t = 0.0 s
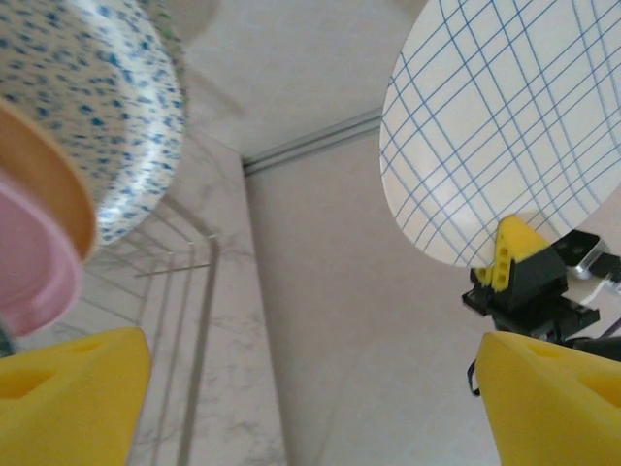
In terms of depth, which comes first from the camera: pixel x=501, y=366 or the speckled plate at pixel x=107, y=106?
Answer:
Pixel x=501, y=366.
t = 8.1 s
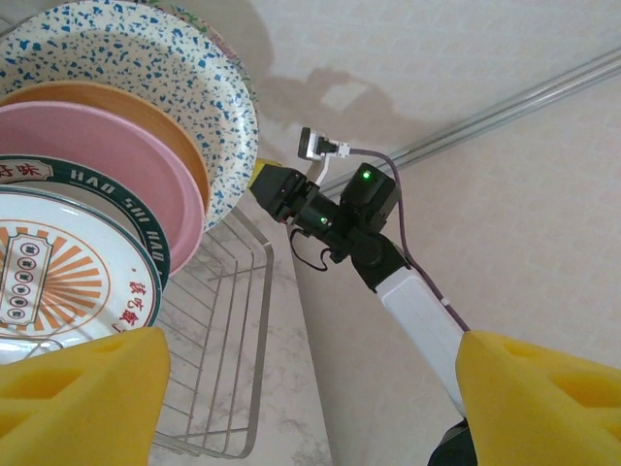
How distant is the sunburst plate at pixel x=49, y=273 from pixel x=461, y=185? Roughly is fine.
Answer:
About 766 mm.
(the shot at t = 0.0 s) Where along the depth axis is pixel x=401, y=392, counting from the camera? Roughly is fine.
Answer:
About 675 mm.
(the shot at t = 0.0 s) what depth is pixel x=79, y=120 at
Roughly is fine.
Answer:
About 260 mm.
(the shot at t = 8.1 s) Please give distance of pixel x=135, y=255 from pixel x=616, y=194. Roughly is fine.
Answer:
About 802 mm.
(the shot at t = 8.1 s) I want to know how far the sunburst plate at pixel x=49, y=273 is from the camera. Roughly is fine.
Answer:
About 283 mm.
